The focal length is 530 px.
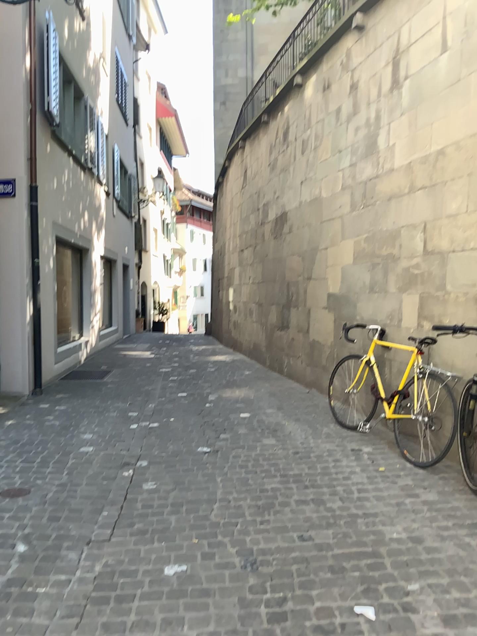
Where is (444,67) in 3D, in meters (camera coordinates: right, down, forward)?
(1.59, -1.93, 4.12)

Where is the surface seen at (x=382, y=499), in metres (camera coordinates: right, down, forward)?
(0.87, 1.12, 3.23)

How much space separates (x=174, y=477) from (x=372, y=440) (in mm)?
1706

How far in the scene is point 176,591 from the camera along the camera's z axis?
91.2 inches

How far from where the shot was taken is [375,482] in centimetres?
350

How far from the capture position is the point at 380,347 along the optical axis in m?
4.68

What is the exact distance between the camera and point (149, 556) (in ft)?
8.57

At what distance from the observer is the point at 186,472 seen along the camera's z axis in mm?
3791

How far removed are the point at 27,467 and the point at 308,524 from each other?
2098 millimetres

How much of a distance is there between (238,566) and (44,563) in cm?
93

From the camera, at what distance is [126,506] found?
3199 millimetres

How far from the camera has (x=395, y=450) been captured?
4.12 meters

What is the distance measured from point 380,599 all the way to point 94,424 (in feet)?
11.1

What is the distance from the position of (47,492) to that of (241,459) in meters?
1.40

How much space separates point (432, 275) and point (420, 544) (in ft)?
6.99

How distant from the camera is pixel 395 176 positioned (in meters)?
4.76

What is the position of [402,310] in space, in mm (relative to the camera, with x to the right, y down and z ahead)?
(1394, -48, 4535)

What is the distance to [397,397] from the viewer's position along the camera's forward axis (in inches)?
166
